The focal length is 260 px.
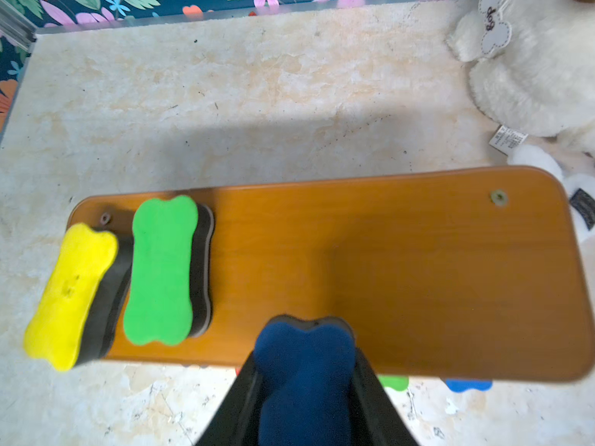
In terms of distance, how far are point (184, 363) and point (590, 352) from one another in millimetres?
195

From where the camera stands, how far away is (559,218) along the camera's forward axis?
124 mm

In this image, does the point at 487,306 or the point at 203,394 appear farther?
the point at 203,394

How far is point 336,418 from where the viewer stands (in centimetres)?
7.0

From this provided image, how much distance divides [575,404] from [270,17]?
0.52m

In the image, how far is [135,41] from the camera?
389 mm

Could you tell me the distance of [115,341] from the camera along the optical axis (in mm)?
155

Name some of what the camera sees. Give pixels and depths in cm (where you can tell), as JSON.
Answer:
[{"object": "green eraser", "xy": [161, 269], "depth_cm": 13.7}, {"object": "dark blue eraser", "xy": [305, 389]}]

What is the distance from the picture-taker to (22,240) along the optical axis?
361 mm

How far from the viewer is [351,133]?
0.992 ft

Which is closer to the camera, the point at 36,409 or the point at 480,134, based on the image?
the point at 480,134

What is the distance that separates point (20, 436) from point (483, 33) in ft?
2.20

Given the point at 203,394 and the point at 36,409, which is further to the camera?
the point at 36,409

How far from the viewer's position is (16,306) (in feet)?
1.13

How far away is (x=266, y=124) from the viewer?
324mm

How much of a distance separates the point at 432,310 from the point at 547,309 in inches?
1.92

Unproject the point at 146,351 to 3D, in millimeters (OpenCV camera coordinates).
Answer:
(-87, 69, 151)

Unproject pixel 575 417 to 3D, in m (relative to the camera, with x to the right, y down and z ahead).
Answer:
(0.238, 0.157, 0.225)
